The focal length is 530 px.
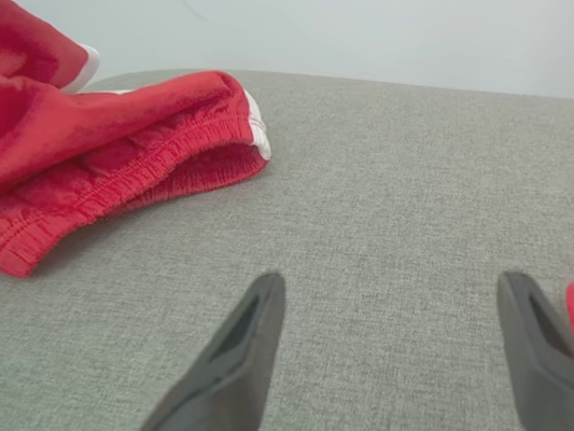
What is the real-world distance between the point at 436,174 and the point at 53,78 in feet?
0.712

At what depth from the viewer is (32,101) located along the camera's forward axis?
27.6 cm

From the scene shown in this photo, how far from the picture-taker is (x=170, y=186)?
0.950 feet

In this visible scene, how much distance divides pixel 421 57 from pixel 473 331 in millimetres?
458

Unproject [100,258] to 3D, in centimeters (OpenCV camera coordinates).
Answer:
(-8.6, 2.1, 26.3)

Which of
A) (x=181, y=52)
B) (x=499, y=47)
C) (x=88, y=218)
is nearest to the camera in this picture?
(x=88, y=218)

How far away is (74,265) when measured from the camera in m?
0.261

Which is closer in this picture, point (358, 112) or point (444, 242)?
point (444, 242)

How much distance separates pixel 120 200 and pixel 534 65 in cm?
47.9

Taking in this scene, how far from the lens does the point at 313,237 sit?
10.04 inches

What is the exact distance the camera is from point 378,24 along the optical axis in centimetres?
58.9

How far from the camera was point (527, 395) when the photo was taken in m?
0.082

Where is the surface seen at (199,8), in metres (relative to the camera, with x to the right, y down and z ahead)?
(-0.095, -0.233, 0.644)

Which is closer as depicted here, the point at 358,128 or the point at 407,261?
the point at 407,261

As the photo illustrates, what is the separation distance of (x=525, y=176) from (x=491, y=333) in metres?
0.124

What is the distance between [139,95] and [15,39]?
7.6 centimetres

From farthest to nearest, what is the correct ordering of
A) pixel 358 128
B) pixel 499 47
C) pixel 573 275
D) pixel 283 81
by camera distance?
pixel 499 47
pixel 283 81
pixel 358 128
pixel 573 275

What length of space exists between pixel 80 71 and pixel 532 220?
0.276 m

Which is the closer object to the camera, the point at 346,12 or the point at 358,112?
the point at 358,112

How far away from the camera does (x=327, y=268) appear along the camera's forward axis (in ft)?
0.775

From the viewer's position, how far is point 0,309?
0.805 feet

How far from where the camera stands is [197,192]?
11.68 inches

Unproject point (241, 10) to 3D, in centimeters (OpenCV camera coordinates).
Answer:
(-4.8, -22.8, 63.0)
